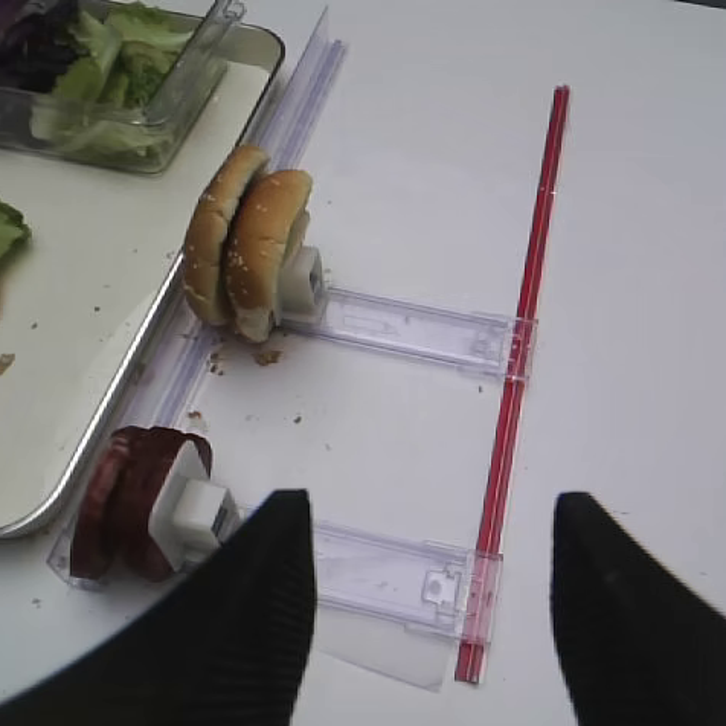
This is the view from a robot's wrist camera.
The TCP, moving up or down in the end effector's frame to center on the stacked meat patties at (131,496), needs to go 0.084 m down.
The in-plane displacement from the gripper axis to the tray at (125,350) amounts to 0.156 m left and 0.070 m down.
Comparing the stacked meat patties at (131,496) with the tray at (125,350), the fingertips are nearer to the stacked meat patties.
